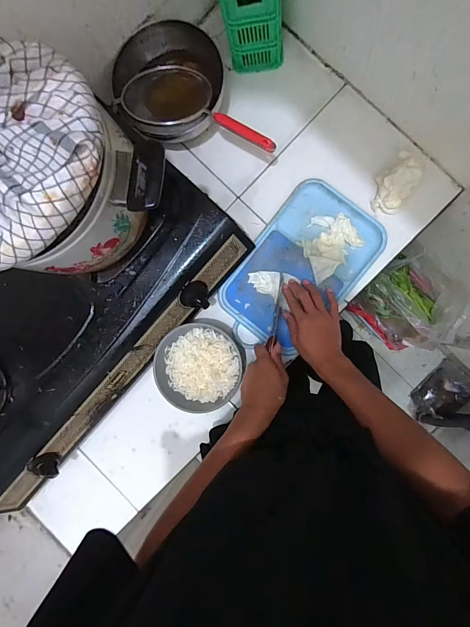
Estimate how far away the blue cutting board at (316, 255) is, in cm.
61.6
